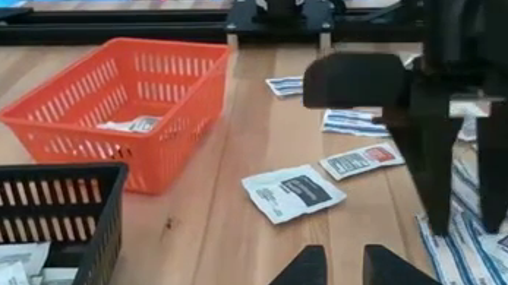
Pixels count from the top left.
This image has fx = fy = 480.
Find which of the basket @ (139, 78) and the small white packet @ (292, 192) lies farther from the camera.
basket

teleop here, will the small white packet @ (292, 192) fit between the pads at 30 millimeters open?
no

